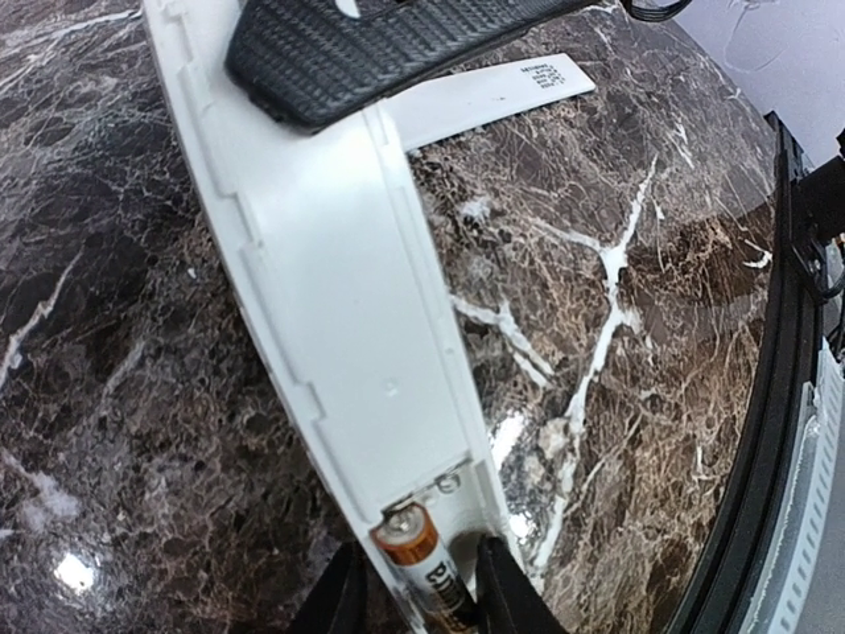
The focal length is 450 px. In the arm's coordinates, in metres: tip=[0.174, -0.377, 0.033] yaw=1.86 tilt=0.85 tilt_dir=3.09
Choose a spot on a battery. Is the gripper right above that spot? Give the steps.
Battery: pixel (409, 540)
Spot straight below the gripper: (422, 558)
Gap right in the picture ≈ -0.012 m
Gap up in the picture ≈ 0.008 m
Picture right, in the arm's axes = (cos(yaw), sin(yaw)) = (cos(1.86), sin(1.86)) = (-0.285, 0.958)
Picture up, in the arm's axes = (-sin(yaw), cos(yaw)) = (-0.958, -0.285)
Move = gap right × picture right + gap up × picture up = -0.012 × (-0.285, 0.958) + 0.008 × (-0.958, -0.285) = (-0.004, -0.014) m
Goal = tip + move = (0.174, -0.377) + (-0.004, -0.014) = (0.170, -0.391) m
Distance to move = √((-0.004)² + (-0.014)²) = 0.015 m
Lined up (within 0.02 m)? 0.015 < 0.02, so yes
